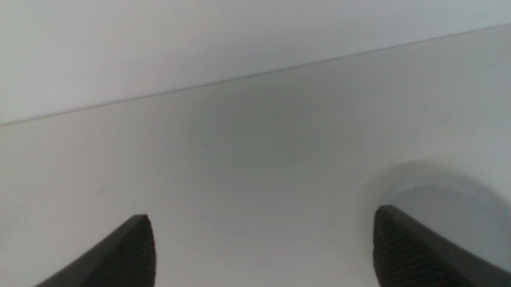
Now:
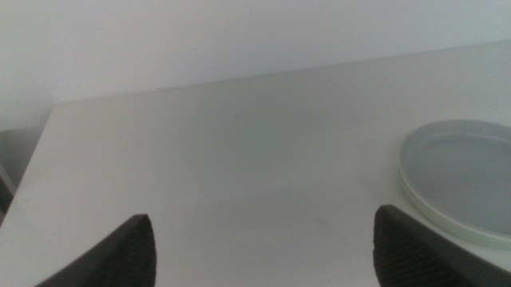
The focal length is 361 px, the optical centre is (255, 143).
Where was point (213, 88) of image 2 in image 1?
[181, 106]
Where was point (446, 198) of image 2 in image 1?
hidden
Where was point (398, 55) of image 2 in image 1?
[381, 56]
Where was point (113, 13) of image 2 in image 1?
[55, 39]
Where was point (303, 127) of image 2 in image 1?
[278, 174]
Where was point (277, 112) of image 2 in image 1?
[251, 149]
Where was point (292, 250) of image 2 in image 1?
out of view
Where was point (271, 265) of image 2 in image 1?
out of view
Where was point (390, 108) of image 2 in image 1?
[367, 143]
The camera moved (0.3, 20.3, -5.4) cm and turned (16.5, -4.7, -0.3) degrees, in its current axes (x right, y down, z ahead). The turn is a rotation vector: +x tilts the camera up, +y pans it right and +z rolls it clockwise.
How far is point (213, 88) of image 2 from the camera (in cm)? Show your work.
Same point in image 1: (181, 106)
Lens distortion: small
Without the rotation = (181, 106) rotated by (-16.5, 4.7, 0.3) degrees = (211, 210)
Parallax in y = 210 - 88 = 122 px
Pixels from centre = 210 - 143 = 67 px
Depth = (focal length * move down - pixels from centre * move ahead) / parallax = (361 * 20.3 - 67 * (-5.4)) / 122 = (7328.3 - (-361.8)) / 122 = 7690.1 / 122 = 63.0 cm
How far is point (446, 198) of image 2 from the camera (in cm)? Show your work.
Same point in image 1: hidden, so can't triangulate
Estimated depth: about 39.4 cm
